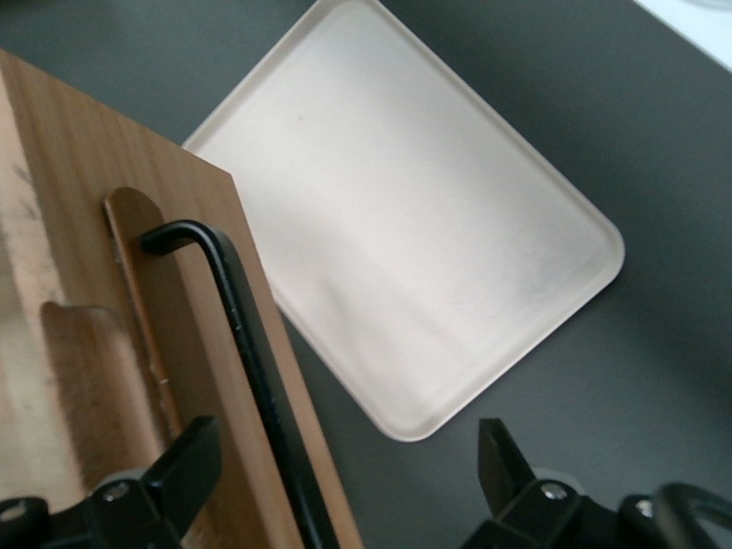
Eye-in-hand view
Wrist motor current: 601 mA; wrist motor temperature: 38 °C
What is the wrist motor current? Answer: 601 mA
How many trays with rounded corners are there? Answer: Just one.
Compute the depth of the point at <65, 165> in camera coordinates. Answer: 6.7 inches.
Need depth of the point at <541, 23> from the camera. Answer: 15.3 inches.
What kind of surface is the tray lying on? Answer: It is lying on a plain, dark grey surface.
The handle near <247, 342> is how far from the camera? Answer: 7.1 inches.
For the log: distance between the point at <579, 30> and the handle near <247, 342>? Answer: 15.4 inches.
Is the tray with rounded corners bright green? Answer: No, it's white.
